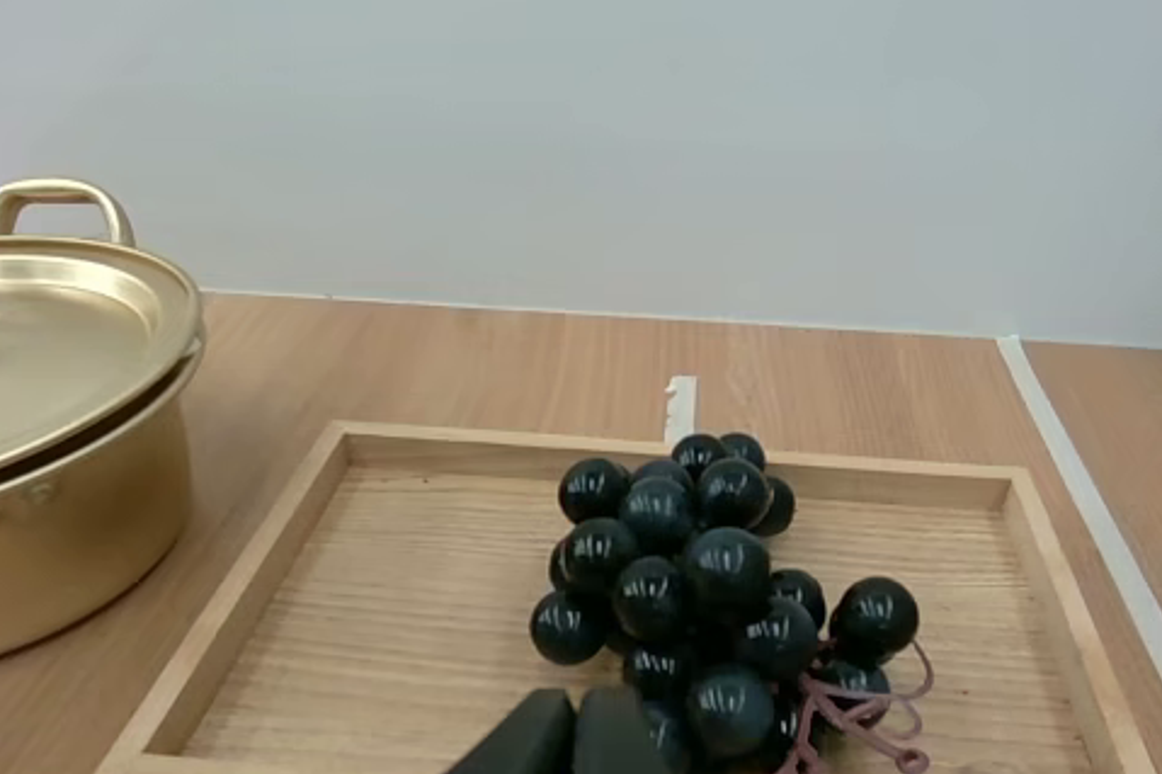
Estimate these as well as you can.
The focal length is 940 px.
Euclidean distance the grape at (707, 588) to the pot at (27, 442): 18.1 centimetres
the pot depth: 24.3 centimetres
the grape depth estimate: 22.6 centimetres
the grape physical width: 2.0 centimetres
